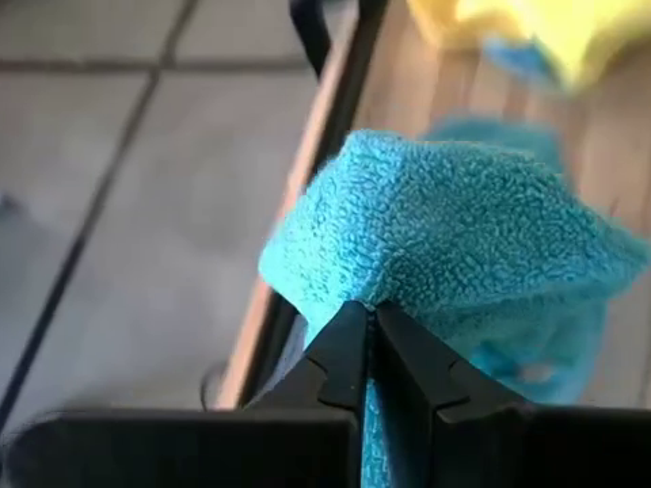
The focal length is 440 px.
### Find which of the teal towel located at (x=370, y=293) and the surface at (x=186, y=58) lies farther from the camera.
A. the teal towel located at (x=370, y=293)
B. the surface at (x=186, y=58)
B.

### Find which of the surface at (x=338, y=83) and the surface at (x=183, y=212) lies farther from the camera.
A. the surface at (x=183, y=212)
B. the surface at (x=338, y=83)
A.

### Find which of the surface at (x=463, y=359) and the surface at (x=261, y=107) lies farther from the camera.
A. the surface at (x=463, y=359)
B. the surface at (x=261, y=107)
B.

